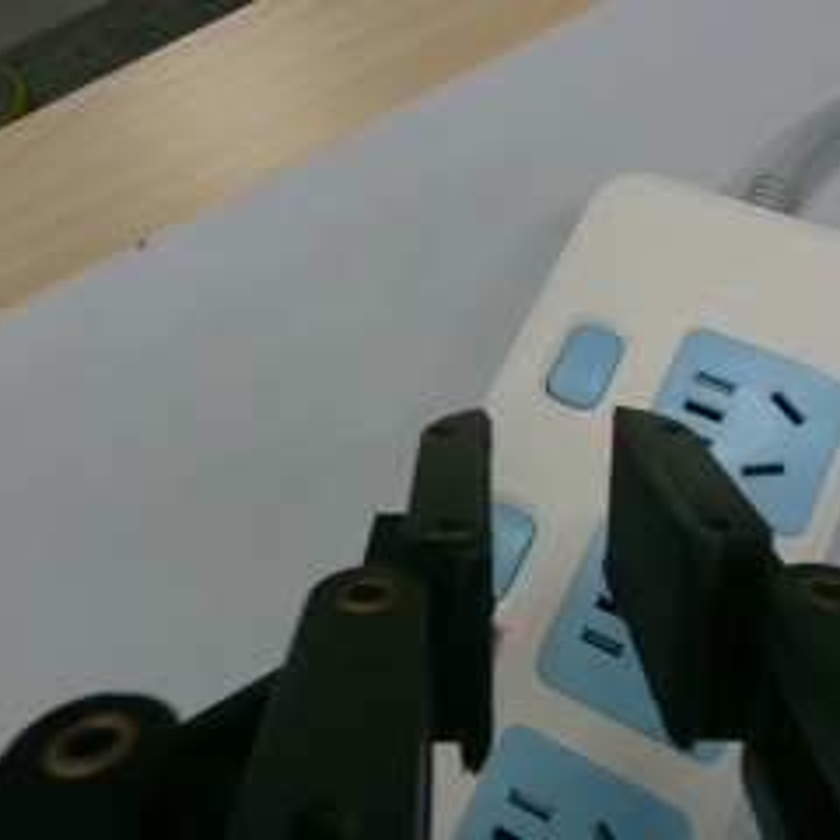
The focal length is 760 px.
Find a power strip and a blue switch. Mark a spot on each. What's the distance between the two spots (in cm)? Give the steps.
Power strip: at (719, 316), depth ≈ 15.6 cm
Blue switch: at (589, 358), depth ≈ 15.6 cm
Gap across the image ≈ 2.8 cm
Depth gap = 15.6 - 15.6 = 0.0 cm
Distance = sqrt(gap across the image^2 + depth gap^2) = sqrt(2.8^2 + 0.0^2) = 2.8 cm
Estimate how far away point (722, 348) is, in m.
0.153
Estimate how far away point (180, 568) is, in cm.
18.0
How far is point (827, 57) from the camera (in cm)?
21.7
